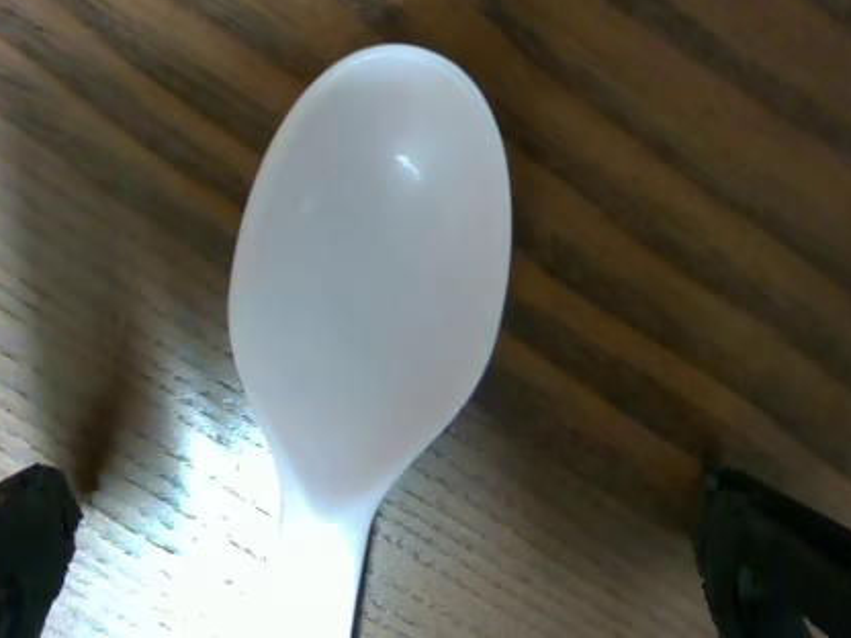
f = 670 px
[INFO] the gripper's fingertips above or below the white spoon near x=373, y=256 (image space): below
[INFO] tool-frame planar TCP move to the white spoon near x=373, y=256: right 0.0 in, then up 1.5 in
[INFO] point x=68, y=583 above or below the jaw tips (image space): below
